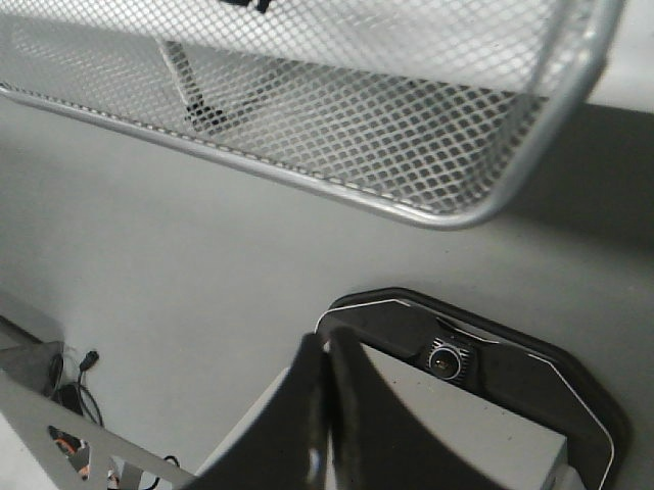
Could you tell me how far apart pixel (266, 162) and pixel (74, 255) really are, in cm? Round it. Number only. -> 156
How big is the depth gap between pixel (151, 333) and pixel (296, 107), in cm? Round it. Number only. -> 117
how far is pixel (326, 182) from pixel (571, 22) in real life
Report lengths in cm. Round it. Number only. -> 8
